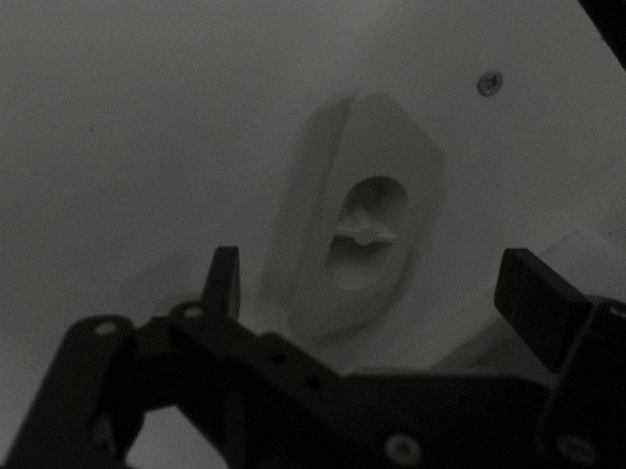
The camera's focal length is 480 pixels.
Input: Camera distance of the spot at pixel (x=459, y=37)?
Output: Around 14.5 cm.
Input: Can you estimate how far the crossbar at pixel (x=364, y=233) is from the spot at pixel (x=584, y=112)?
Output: Around 8.3 cm.
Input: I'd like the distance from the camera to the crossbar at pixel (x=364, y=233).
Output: Around 15.8 cm.
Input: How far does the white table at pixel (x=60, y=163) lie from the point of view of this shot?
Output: Around 14.6 cm.
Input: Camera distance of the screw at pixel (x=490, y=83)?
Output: Around 15.4 cm.
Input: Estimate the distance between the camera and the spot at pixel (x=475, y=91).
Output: Around 15.5 cm.
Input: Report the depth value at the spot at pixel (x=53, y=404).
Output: Around 8.0 cm.
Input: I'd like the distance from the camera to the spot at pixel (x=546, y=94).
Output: Around 15.9 cm.
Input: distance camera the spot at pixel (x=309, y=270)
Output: Around 16.0 cm.
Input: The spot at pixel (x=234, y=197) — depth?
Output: Around 16.0 cm.
